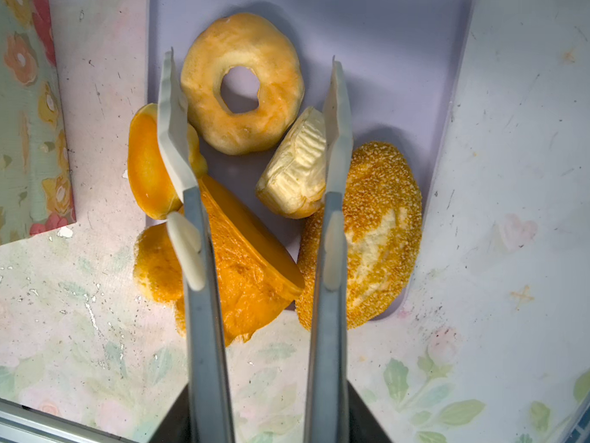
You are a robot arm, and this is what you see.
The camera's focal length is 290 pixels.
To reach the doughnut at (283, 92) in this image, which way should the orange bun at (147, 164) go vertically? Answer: up
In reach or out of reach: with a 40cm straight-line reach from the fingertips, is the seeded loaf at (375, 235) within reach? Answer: yes
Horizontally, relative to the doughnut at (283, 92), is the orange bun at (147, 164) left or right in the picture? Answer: left
